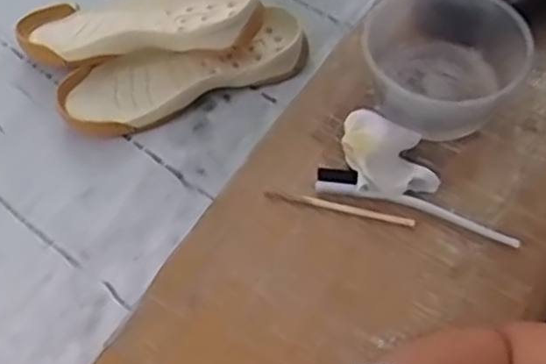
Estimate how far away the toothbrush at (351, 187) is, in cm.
55.7
